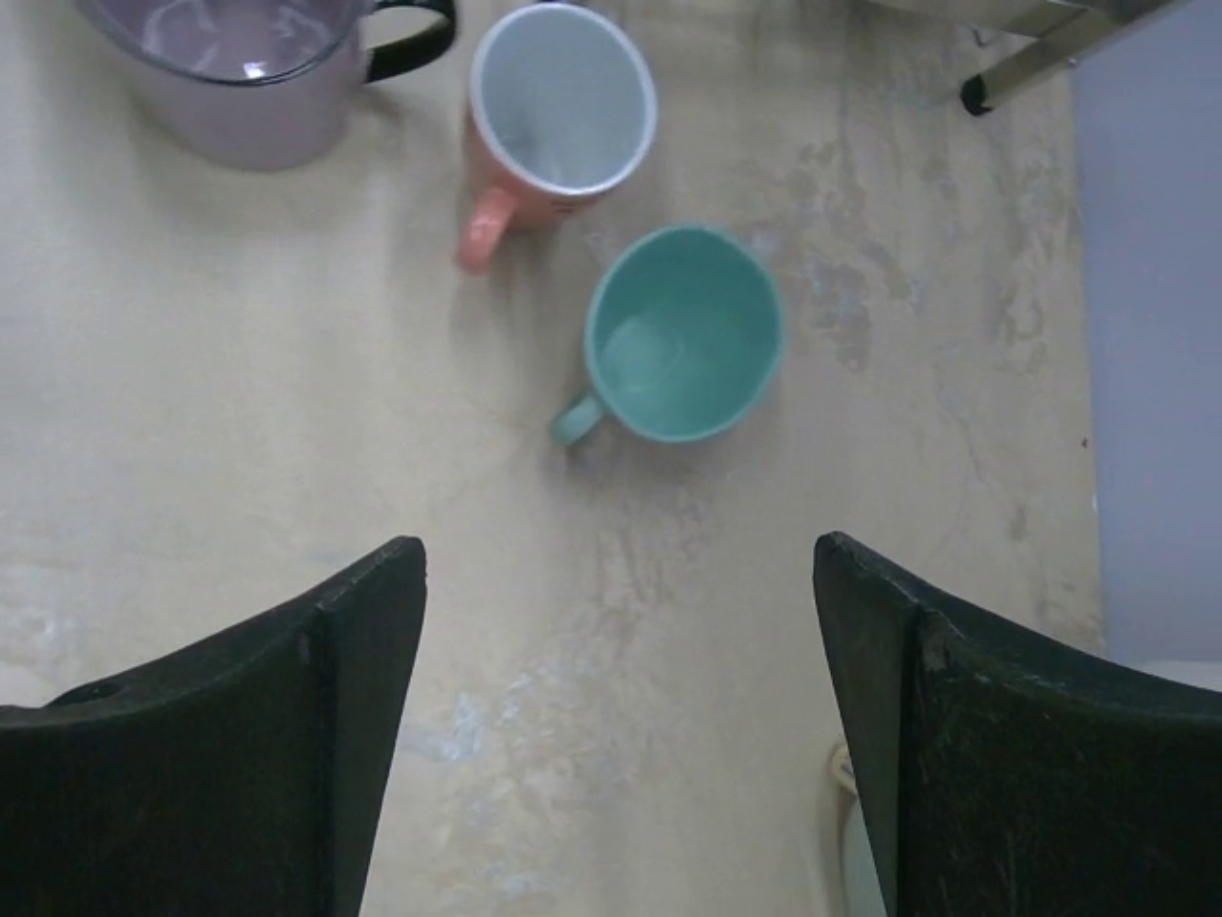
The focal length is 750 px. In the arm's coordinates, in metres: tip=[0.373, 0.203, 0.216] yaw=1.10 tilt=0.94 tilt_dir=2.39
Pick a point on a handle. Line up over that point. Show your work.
Handle: at (579, 419)
Spot straight below the gripper: (464, 500)
Gap right in the image: about 0.040 m
Gap up in the image: about 0.035 m
Image right, in the arm's axes = (cos(yaw), sin(yaw)) = (cos(1.10), sin(1.10)) = (0.454, 0.891)
Image up, in the arm's axes = (-sin(yaw), cos(yaw)) = (-0.891, 0.454)
Move = gap right * image right + gap up * image up = 0.040 * (0.454, 0.891) + 0.035 * (-0.891, 0.454) = (-0.013, 0.052) m
New position = tip + move = (0.373, 0.203) + (-0.013, 0.052) = (0.360, 0.255) m
Distance to move = sqrt((-0.013)^2 + 0.052^2) = 0.054 m
Lined up to begin with (within 0.02 m)? 0.054 >= 0.02, so no
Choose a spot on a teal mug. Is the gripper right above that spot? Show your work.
Teal mug: at (684, 325)
Spot straight below the gripper: (464, 500)
Gap right in the image: about 0.105 m
Gap up in the image: about 0.084 m
Image right, in the arm's axes = (cos(yaw), sin(yaw)) = (cos(1.10), sin(1.10)) = (0.454, 0.891)
Image up, in the arm's axes = (-sin(yaw), cos(yaw)) = (-0.891, 0.454)
Move = gap right * image right + gap up * image up = 0.105 * (0.454, 0.891) + 0.084 * (-0.891, 0.454) = (-0.027, 0.132) m
New position = tip + move = (0.373, 0.203) + (-0.027, 0.132) = (0.346, 0.335) m
Distance to move = sqrt((-0.027)^2 + 0.132^2) = 0.135 m
Lined up (within 0.02 m)? 0.135 >= 0.02, so no
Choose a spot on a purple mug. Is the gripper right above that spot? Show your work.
Purple mug: at (252, 81)
Spot straight below the gripper: (464, 500)
Gap right in the image: about -0.078 m
Gap up in the image: about 0.139 m
Image right, in the arm's axes = (cos(yaw), sin(yaw)) = (cos(1.10), sin(1.10)) = (0.454, 0.891)
Image up, in the arm's axes = (-sin(yaw), cos(yaw)) = (-0.891, 0.454)
Move = gap right * image right + gap up * image up = -0.078 * (0.454, 0.891) + 0.139 * (-0.891, 0.454) = (-0.159, -0.006) m
New position = tip + move = (0.373, 0.203) + (-0.159, -0.006) = (0.214, 0.197) m
Distance to move = sqrt((-0.159)^2 + (-0.006)^2) = 0.159 m
Lined up (within 0.02 m)? 0.159 >= 0.02, so no
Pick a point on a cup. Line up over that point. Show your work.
Cup: at (562, 113)
Spot straight below the gripper: (464, 500)
Gap right in the image: about 0.032 m
Gap up in the image: about 0.158 m
Image right, in the arm's axes = (cos(yaw), sin(yaw)) = (cos(1.10), sin(1.10)) = (0.454, 0.891)
Image up, in the arm's axes = (-sin(yaw), cos(yaw)) = (-0.891, 0.454)
Move = gap right * image right + gap up * image up = 0.032 * (0.454, 0.891) + 0.158 * (-0.891, 0.454) = (-0.126, 0.100) m
New position = tip + move = (0.373, 0.203) + (-0.126, 0.100) = (0.247, 0.303) m
Distance to move = sqrt((-0.126)^2 + 0.100^2) = 0.161 m
Lined up to begin with (within 0.02 m)? 0.161 >= 0.02, so no
